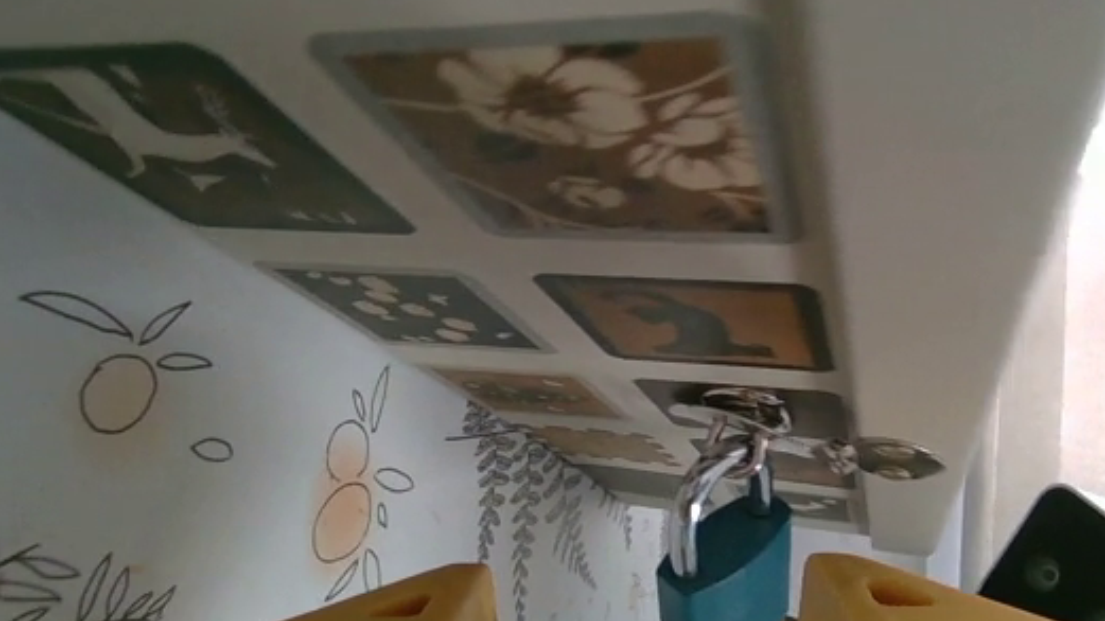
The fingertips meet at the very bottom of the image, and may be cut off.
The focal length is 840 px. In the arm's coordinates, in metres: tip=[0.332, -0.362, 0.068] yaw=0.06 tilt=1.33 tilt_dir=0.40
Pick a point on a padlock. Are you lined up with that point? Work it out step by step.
Padlock: at (724, 571)
Spot straight below the gripper: (281, 557)
Gap right in the picture ≈ 0.031 m
Gap up in the picture ≈ -0.011 m
Picture right, in the arm's axes = (cos(yaw), sin(yaw)) = (cos(0.06), sin(0.06)) = (0.998, 0.060)
Picture up, in the arm's axes = (-sin(yaw), cos(yaw)) = (-0.060, 0.998)
Move = gap right · picture right + gap up · picture up = 0.031 · (0.998, 0.060) + (-0.011) · (-0.060, 0.998) = (0.032, -0.009) m
New position = tip + move = (0.332, -0.362) + (0.032, -0.009) = (0.364, -0.371) m
Length of the move = √(0.032² + (-0.009)²) = 0.033 m
Lined up (within 0.02 m)? 0.033 ≥ 0.02, so no
